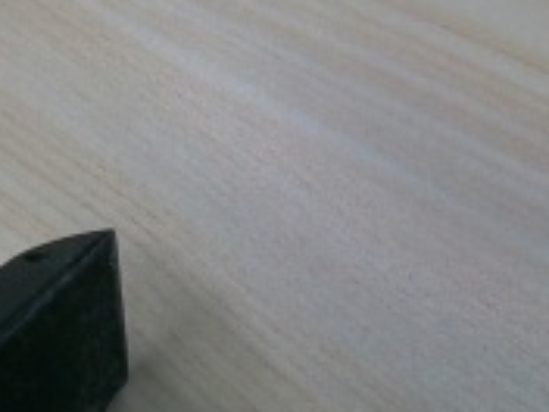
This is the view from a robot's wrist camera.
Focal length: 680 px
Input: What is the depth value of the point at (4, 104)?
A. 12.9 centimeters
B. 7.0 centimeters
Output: A
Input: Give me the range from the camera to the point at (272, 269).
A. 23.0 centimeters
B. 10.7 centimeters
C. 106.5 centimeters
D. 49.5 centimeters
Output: B
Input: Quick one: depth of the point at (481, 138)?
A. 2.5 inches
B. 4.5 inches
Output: B
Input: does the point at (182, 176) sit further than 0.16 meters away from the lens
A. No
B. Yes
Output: A
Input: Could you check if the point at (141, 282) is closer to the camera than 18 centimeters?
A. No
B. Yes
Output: B
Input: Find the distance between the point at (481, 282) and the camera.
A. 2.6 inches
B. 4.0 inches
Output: B
